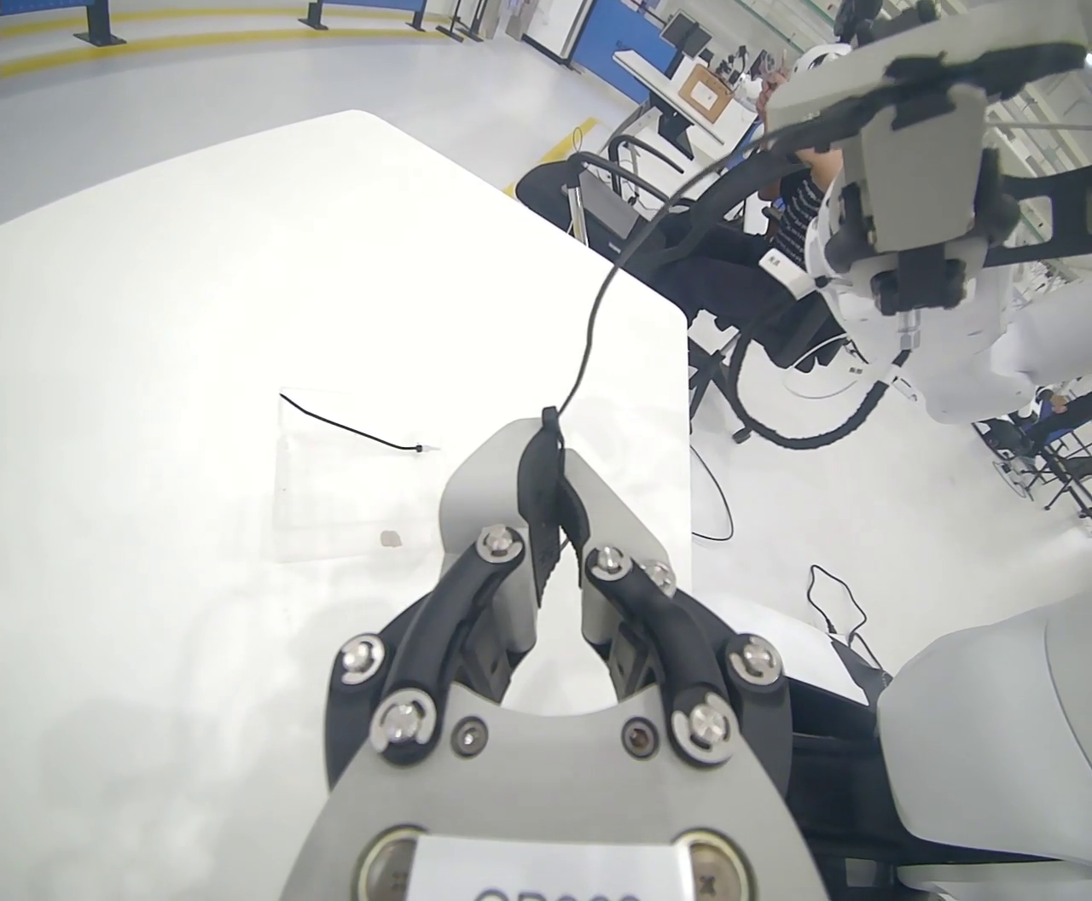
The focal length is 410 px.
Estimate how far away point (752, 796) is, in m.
0.05
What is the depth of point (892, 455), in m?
2.42
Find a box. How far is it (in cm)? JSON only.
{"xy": [703, 89], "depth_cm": 198.0}
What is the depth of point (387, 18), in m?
2.76
